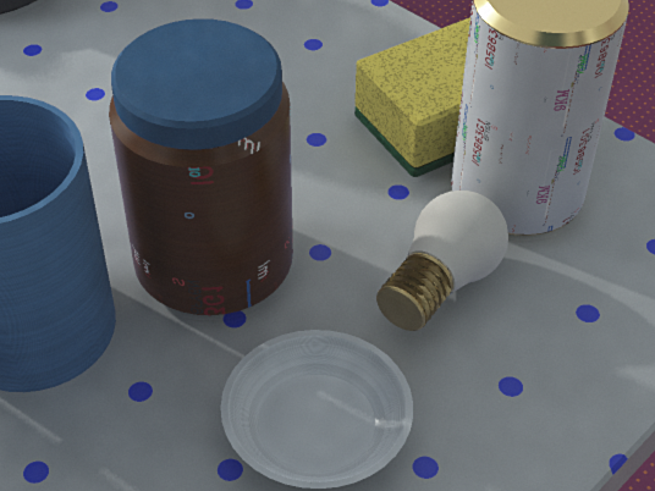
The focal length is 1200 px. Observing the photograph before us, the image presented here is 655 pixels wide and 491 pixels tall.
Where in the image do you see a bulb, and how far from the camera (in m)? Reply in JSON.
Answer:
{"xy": [444, 257], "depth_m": 0.535}

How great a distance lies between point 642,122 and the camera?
203.5cm

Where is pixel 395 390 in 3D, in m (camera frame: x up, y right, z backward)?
(-0.062, 0.029, -0.512)

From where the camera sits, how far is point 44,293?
48.4 cm

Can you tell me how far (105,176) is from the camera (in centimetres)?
61.8

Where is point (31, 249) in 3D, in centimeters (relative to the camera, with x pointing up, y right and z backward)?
(-0.2, -11.6, -46.4)

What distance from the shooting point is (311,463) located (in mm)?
497

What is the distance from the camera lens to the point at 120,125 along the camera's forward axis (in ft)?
1.614

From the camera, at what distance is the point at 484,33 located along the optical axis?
518mm

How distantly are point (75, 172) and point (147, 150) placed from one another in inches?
1.26

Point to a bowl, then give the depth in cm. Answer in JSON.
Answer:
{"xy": [317, 409], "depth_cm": 51.5}

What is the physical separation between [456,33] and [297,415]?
23.8 cm

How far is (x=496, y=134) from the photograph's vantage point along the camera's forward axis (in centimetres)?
54.6

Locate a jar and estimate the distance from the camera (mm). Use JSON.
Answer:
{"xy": [204, 164], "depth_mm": 479}

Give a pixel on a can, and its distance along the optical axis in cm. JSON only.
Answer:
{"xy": [537, 87], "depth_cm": 51.9}

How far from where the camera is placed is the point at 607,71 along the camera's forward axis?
1.728 ft

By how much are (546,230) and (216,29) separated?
7.51 inches
